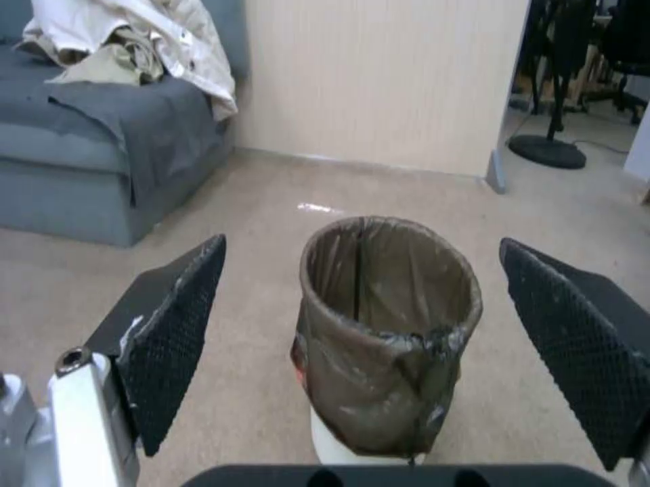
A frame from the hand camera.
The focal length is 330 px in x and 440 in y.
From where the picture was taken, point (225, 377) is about 25 in away.
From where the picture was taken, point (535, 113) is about 104 in away.
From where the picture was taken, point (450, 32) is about 52 in away.
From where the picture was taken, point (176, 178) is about 41 in away.
